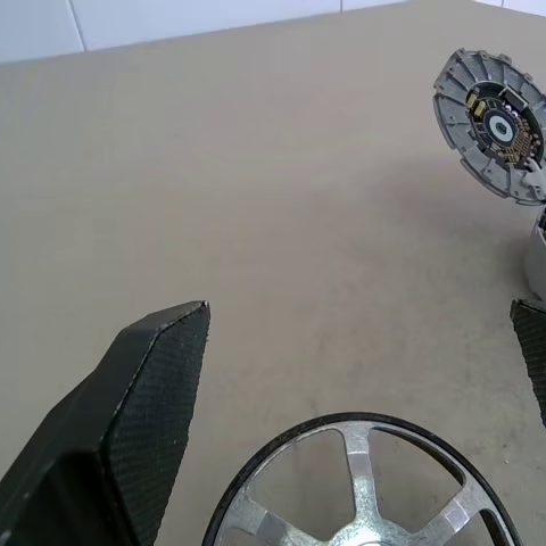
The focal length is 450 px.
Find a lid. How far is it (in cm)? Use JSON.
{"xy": [498, 120], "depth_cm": 22.6}
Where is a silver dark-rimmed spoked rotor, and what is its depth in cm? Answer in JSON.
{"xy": [238, 511], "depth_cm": 11.6}
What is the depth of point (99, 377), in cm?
6.6
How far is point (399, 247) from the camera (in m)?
0.254
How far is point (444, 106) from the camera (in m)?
0.229
